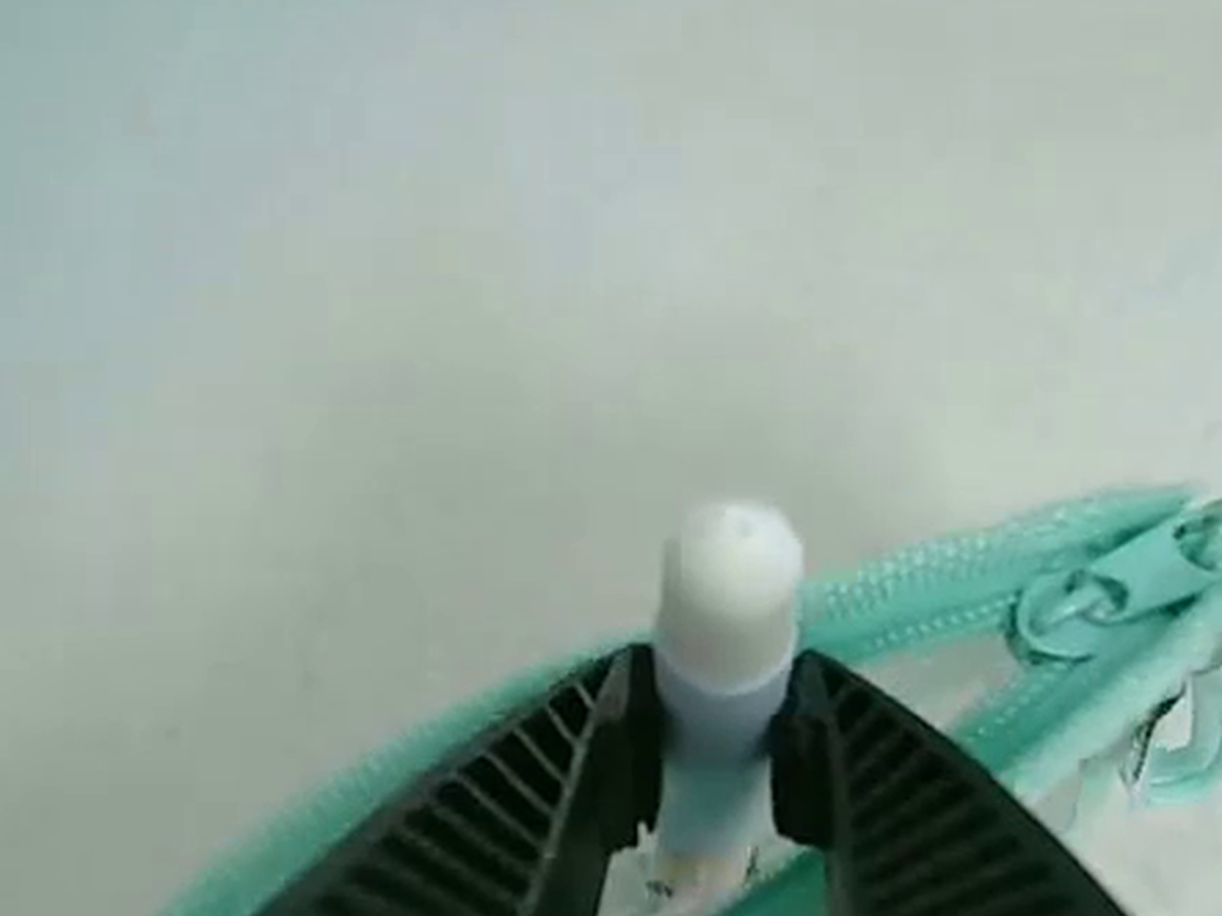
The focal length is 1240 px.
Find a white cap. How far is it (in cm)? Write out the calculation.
Location: (732, 586)
Opposite edges: (660, 588), (799, 606)
Span in the image = sqrt((799 - 660)^2 + (606 - 588)^2) = 140 px
Real span: about 1.5 cm
Distance = focal length * real span / span in the image = 1240 * 1.5 / 140 = 13.3 cm
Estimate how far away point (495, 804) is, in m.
0.112
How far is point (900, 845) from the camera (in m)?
0.104
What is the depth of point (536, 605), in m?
0.336
